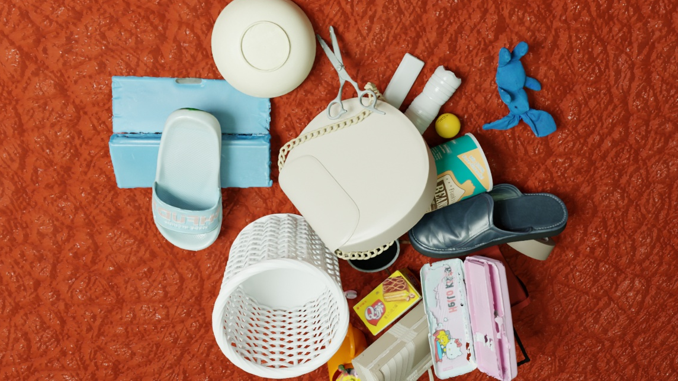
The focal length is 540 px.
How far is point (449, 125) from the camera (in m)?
0.851
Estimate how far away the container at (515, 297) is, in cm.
96.0
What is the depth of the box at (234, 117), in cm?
80.8
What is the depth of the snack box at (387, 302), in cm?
94.5
